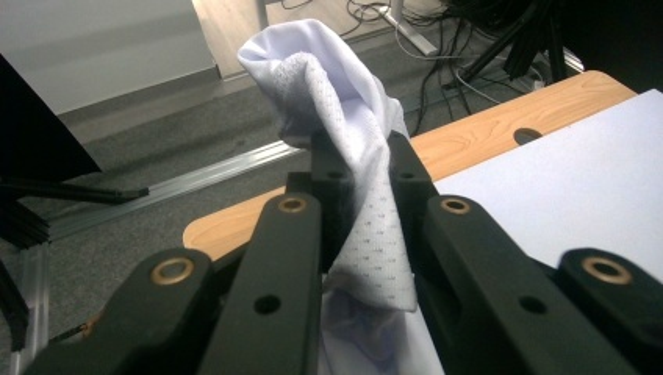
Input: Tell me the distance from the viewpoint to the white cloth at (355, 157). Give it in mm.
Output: Maybe 94 mm.
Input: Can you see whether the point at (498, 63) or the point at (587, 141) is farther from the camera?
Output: Probably the point at (498, 63).
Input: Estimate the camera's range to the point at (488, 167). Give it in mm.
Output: The point at (488, 167) sits about 487 mm away.
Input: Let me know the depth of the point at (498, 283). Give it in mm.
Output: Depth: 57 mm.
